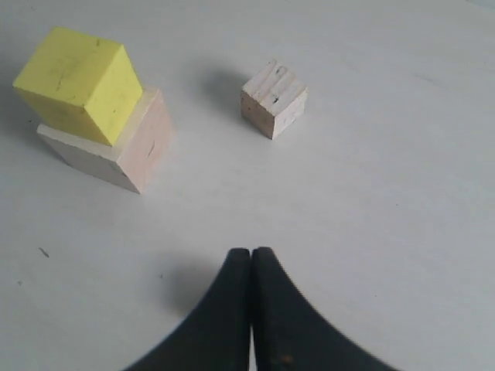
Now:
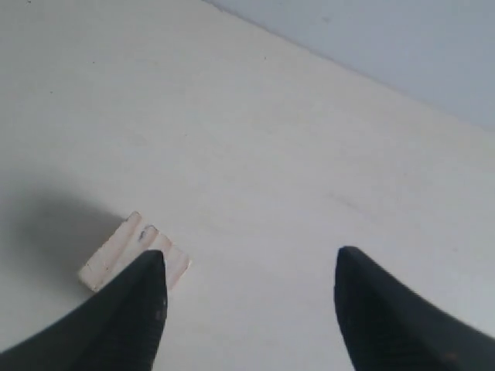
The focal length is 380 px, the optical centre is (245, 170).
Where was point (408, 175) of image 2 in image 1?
[486, 64]
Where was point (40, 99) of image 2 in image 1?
[215, 20]
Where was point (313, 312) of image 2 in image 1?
[399, 148]
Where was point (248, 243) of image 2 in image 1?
[348, 103]
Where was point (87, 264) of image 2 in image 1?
[246, 83]
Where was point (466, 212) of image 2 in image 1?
out of view
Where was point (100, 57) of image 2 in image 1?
out of view
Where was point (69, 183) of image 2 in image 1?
[232, 64]
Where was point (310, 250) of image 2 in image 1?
[397, 109]
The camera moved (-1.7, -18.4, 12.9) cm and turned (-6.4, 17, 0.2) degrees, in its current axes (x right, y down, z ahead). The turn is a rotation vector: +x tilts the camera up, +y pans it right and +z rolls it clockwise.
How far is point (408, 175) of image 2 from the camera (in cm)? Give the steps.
In image 1: (486, 64)
Lens distortion: small
With the camera's turn undone = (486, 64) rotated by (6.4, -17, -0.2) degrees = (354, 33)
Shift in y = 33 − 175 = -142 px
Pixels from centre = 33 − 170 = -137 px
Depth = (focal length × move down − pixels from centre × move ahead) ÷ shift = (380 × (-18.4) − (-137) × 12.9) ÷ (-142) = (-6992 − (-1767.3)) ÷ (-142) = -5224.7 ÷ (-142) = 36.8 cm
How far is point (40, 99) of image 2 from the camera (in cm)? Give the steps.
In image 1: (215, 20)
Lens distortion: small
With the camera's turn undone = (215, 20) rotated by (6.4, -17, -0.2) degrees = (89, -45)
Shift in y = -45 − 99 = -144 px
Pixels from centre = -45 − 170 = -215 px
Depth = (focal length × move down − pixels from centre × move ahead) ÷ shift = (380 × (-18.4) − (-215) × 12.9) ÷ (-144) = (-6992 − (-2773.5)) ÷ (-144) = -4218.5 ÷ (-144) = 29.3 cm
